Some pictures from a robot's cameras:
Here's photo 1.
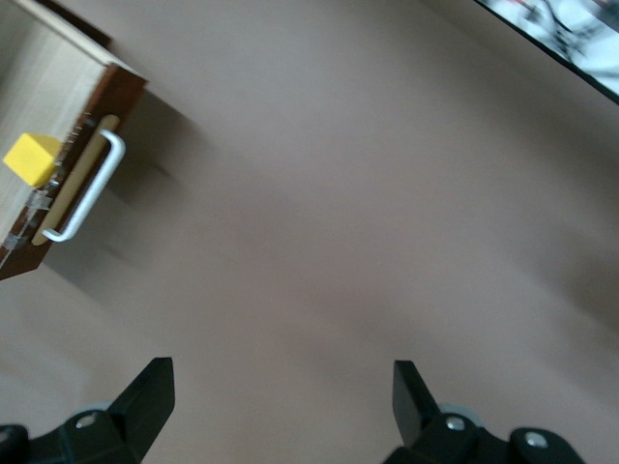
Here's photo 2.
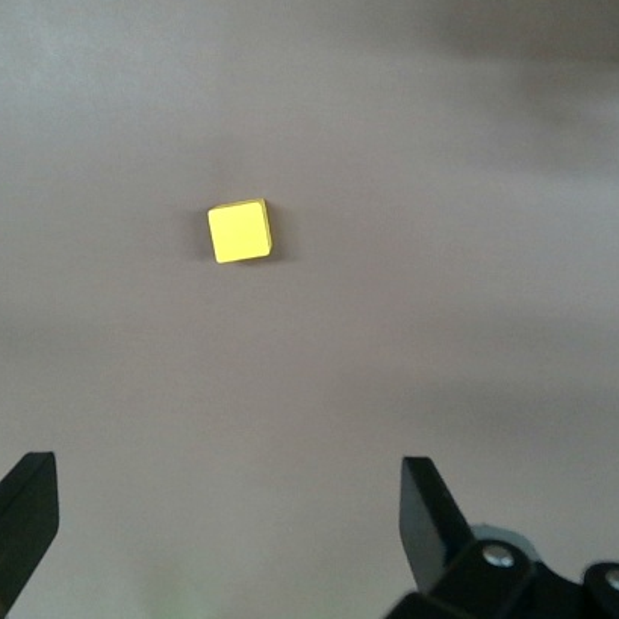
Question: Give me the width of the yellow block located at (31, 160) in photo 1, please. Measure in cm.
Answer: 5.6

